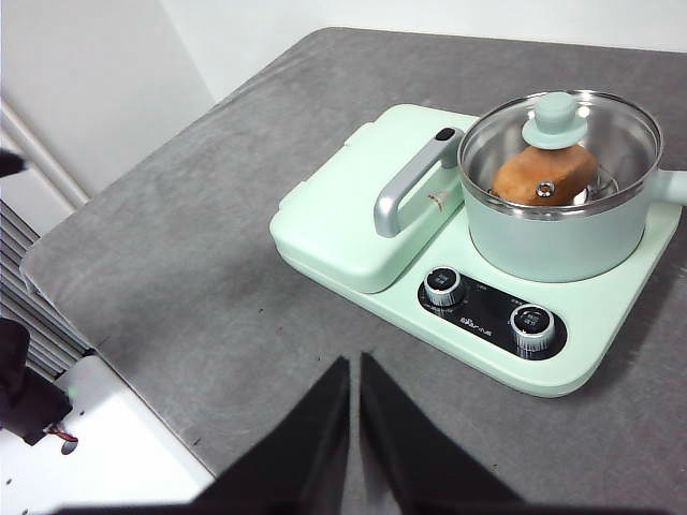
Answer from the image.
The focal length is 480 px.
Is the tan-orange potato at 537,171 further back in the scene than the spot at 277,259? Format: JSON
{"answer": false}
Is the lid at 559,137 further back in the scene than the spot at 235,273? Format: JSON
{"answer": false}
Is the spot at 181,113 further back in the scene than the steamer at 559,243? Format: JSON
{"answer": true}
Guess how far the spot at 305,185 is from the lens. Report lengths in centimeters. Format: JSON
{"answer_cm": 57}
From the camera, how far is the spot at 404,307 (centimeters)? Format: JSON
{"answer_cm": 45}
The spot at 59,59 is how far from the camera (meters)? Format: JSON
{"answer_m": 1.21}
